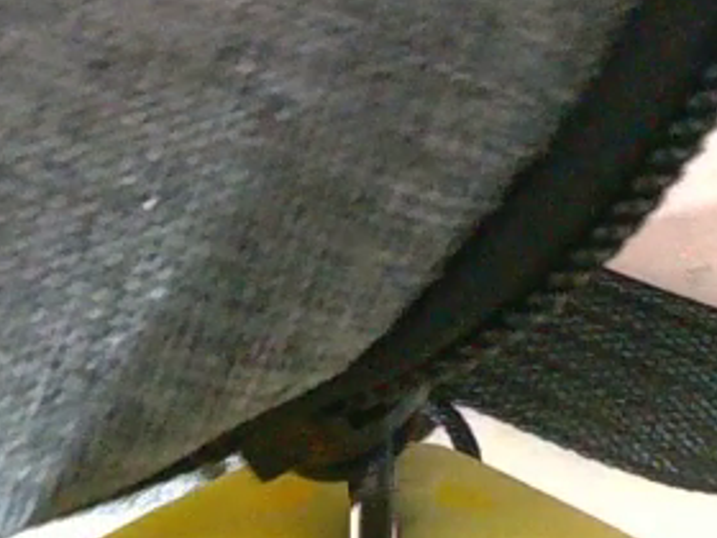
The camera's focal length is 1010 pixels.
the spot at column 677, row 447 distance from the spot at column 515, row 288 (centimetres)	5.6
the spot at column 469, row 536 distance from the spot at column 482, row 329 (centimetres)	2.2
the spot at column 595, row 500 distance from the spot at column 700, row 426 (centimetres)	1.8
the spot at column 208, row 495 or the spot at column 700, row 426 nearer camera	spot at column 208, row 495
